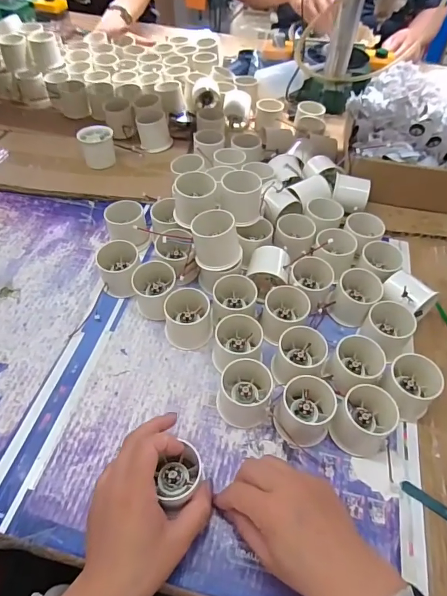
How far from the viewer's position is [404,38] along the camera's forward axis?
105.8 centimetres

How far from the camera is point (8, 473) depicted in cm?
37.9

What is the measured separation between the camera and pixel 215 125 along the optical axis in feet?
2.40

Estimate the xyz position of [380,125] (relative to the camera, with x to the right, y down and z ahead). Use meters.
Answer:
(0.247, -0.272, 0.642)

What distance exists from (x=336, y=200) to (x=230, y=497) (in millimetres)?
418

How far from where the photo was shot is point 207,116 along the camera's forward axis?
2.378 feet

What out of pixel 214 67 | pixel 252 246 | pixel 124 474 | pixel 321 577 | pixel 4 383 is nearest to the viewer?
pixel 321 577

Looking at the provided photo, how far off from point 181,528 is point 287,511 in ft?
0.28

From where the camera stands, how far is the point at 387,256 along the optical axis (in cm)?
51.7

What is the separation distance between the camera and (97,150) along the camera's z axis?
663 mm

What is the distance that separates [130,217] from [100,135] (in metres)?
0.22

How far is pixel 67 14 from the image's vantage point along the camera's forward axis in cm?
111.0

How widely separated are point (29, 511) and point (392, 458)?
345mm

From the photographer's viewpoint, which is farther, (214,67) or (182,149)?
(214,67)

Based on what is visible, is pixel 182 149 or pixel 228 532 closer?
pixel 228 532

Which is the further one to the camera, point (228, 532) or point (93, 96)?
point (93, 96)

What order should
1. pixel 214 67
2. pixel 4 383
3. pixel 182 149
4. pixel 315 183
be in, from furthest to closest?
pixel 214 67 → pixel 182 149 → pixel 315 183 → pixel 4 383

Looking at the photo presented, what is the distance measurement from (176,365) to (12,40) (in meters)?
0.75

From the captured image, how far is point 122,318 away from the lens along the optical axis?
0.50 m

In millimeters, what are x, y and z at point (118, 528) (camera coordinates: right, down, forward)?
(-79, 172, 304)

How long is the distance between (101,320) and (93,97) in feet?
1.67

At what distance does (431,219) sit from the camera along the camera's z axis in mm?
619

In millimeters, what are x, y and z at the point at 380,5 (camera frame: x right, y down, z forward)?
(263, -490, 683)
